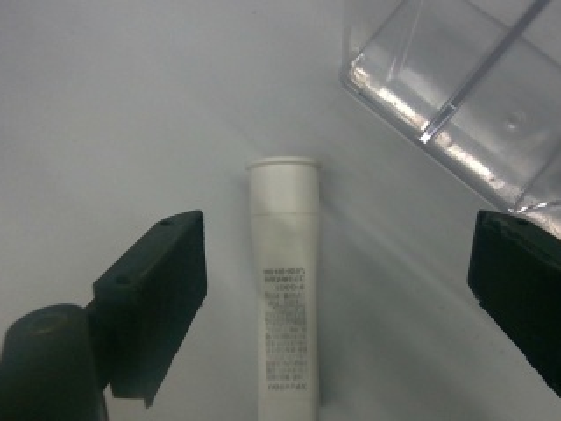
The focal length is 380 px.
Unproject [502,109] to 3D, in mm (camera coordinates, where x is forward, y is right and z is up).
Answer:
(140, 85, 38)

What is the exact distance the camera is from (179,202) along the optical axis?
0.509 ft

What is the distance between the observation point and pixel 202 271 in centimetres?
9.5

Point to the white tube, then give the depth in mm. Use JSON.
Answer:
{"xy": [286, 290], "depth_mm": 120}

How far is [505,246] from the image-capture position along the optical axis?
8.2 centimetres

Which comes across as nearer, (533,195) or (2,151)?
(533,195)

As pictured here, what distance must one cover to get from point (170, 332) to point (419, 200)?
10.2 cm

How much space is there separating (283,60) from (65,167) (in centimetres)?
10.2

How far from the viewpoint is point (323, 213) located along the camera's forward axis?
0.146 m

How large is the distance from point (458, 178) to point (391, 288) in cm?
4.8

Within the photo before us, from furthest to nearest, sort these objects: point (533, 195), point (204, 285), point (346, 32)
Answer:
point (346, 32) > point (533, 195) > point (204, 285)

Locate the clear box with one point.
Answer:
[500, 113]

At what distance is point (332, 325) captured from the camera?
140 millimetres

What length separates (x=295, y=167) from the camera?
128mm

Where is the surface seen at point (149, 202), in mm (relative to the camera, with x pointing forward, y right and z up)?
(157, -52, 3)

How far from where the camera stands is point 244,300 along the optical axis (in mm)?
146

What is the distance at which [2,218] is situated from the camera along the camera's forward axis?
0.166 metres

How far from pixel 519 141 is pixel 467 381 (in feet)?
0.295

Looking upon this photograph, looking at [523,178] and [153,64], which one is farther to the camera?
[153,64]
